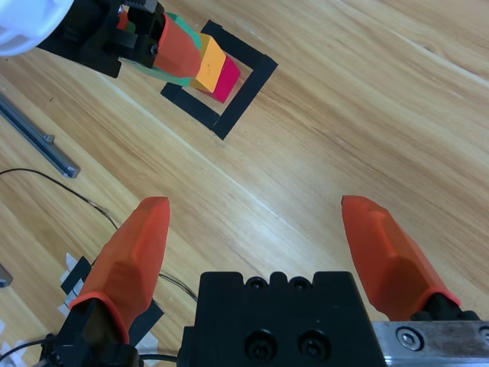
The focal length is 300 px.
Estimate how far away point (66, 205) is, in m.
0.394
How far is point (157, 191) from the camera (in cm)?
35.9
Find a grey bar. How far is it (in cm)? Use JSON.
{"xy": [41, 141], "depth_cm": 38.9}
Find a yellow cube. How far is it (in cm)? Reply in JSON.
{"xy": [212, 56], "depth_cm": 27.2}
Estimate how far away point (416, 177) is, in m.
0.286
